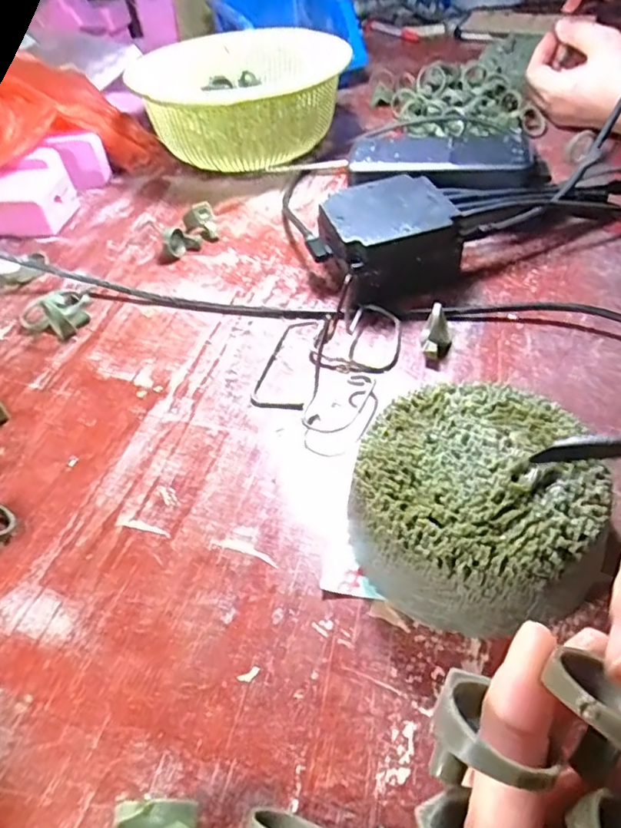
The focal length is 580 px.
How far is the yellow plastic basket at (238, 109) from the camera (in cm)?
54.5
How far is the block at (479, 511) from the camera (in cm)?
25.1
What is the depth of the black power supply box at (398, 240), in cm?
39.0
